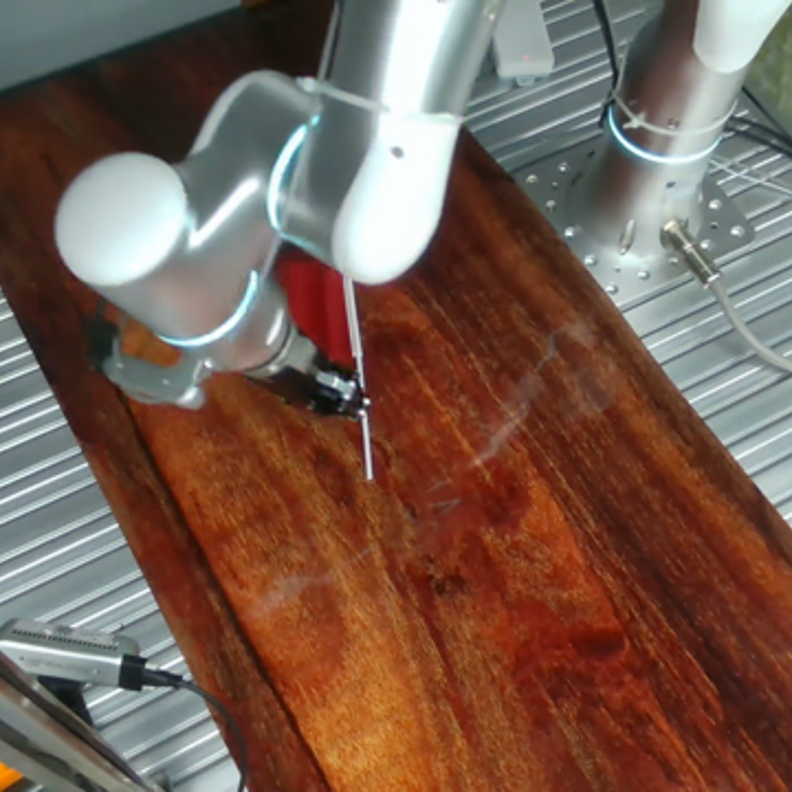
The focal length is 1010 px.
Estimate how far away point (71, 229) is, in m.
0.64
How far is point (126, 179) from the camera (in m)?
0.64
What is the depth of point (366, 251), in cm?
66.2
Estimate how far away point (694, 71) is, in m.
0.97
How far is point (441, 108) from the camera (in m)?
0.64
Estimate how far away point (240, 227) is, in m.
0.69
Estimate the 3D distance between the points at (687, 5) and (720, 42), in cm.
4.7
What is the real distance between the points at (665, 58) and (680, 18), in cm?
5.0
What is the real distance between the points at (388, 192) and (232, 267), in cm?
15.4
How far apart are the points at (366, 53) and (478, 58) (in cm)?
7.2
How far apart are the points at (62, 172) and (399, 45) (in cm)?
23.0
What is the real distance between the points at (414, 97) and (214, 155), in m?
0.14
